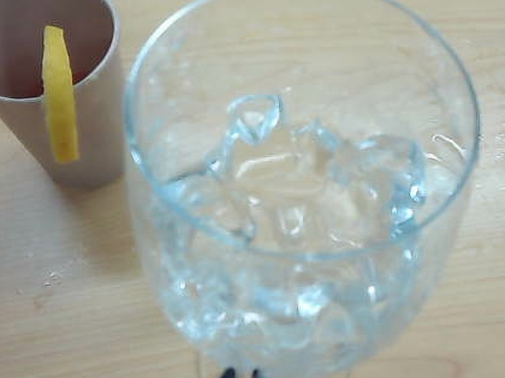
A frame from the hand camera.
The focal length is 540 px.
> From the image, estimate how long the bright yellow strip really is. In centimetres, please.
5.4
